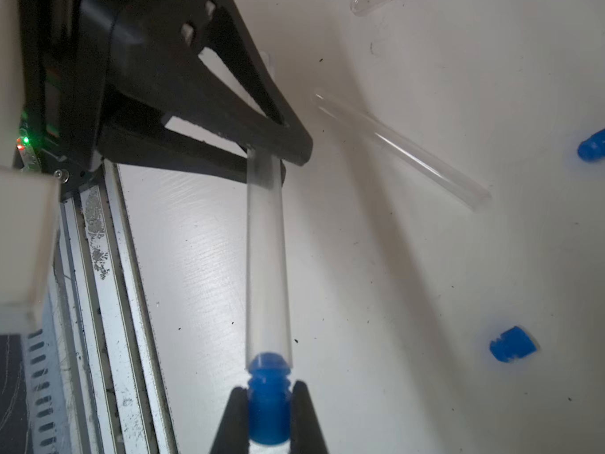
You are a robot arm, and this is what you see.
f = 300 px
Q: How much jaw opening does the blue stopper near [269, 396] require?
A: 1.2 cm.
